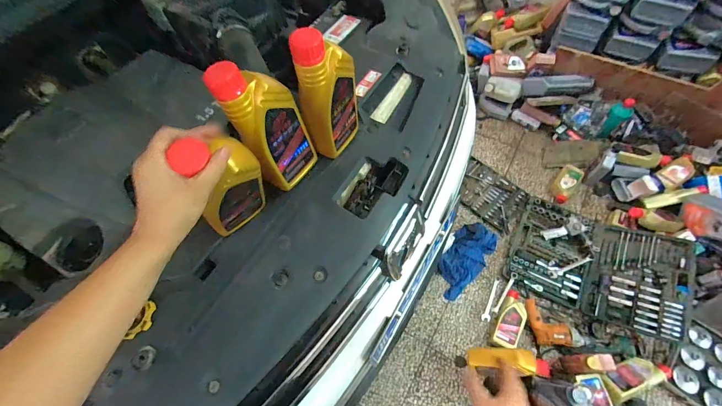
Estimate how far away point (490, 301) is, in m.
1.393
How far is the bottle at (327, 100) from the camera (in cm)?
54.2
